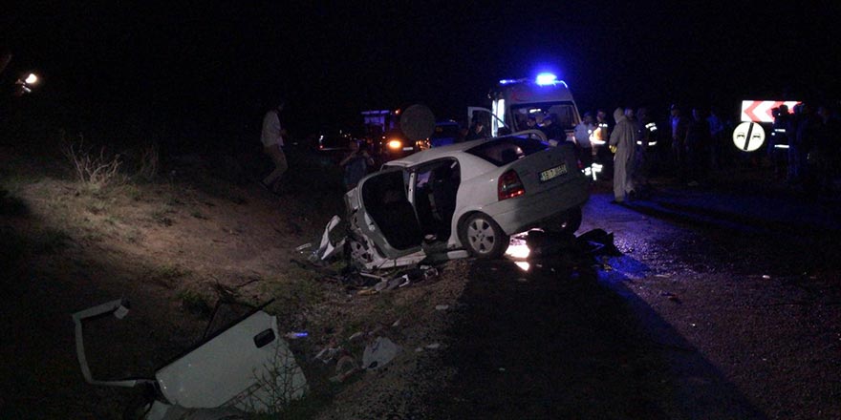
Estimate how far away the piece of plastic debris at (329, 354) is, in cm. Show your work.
Opposite edges: (318, 359), (340, 347)
Physical size ≈ 24.0 cm
Apparent size = √((340 − 318)² + (359 − 347)²) = 25 px
Focal length ≈ 640 px
Depth = focal length × physical size ÷ apparent size = 640 × 24.0 ÷ 25 = 614.4 cm
